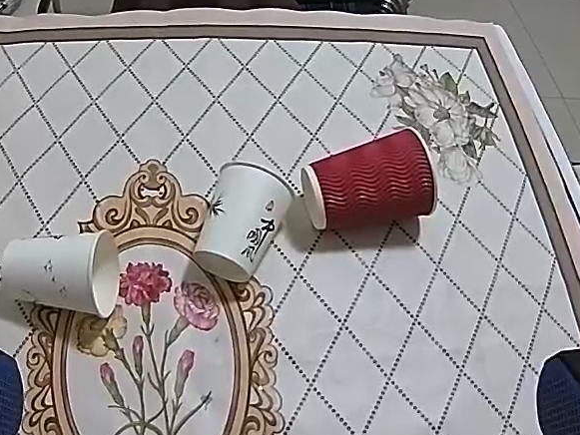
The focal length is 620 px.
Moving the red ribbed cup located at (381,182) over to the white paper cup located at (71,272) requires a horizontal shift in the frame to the left.
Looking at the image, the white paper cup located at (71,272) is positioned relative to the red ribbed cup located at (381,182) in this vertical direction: down.
